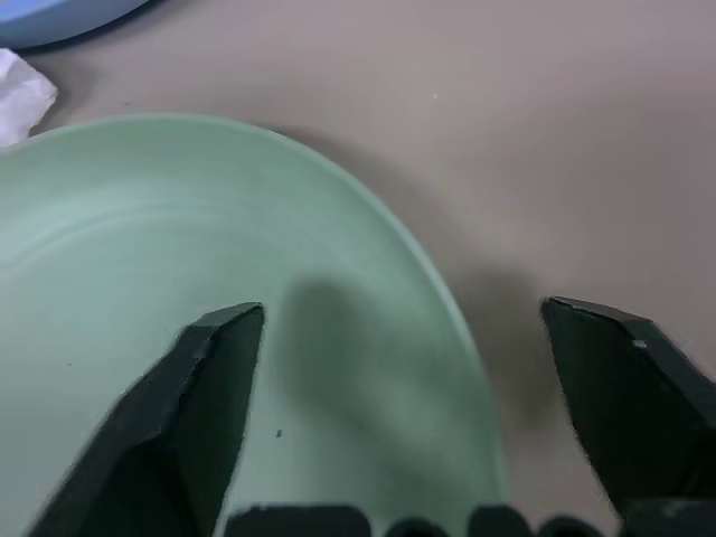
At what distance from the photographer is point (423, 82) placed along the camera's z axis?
5.22 inches

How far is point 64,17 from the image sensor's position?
5.59 inches

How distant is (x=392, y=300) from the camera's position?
0.11m

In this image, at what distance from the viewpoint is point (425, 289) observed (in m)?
0.11

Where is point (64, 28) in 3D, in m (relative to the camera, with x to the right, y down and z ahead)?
(-0.098, -0.082, 0.147)

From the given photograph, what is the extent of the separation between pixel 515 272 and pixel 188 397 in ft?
0.27

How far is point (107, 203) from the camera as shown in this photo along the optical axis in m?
0.13

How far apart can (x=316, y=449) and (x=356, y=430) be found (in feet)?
0.04

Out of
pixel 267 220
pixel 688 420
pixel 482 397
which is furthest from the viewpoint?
pixel 267 220

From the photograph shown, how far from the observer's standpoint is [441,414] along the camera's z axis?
100 mm

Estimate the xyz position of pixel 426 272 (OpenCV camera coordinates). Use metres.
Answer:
(0.018, 0.001, 0.106)

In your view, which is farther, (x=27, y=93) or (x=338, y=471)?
(x=27, y=93)

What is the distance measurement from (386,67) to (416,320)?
3.17 inches

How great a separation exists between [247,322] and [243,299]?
0.101 ft

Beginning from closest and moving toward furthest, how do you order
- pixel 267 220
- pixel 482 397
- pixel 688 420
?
pixel 688 420
pixel 482 397
pixel 267 220

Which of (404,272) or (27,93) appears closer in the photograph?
(404,272)

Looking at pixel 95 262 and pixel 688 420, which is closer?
pixel 688 420

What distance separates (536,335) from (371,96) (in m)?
0.08

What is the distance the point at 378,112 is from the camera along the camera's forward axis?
0.432 ft

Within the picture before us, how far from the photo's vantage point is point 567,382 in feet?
0.30

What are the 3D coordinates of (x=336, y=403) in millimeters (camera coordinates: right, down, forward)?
(-4, 34, 110)

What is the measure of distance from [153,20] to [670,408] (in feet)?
0.60

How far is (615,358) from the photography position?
7.7 cm
